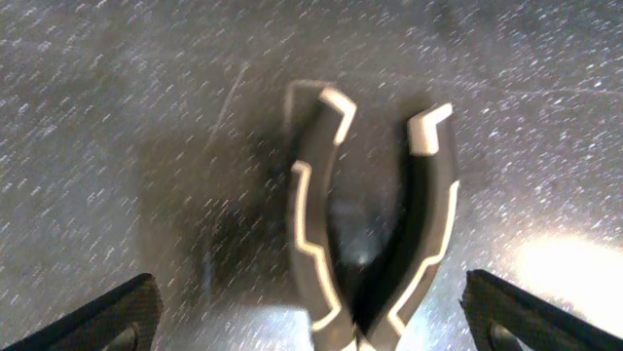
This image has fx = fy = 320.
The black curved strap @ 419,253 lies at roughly 4.2 inches from the camera.
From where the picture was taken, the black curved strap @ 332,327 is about 4.2 inches away.
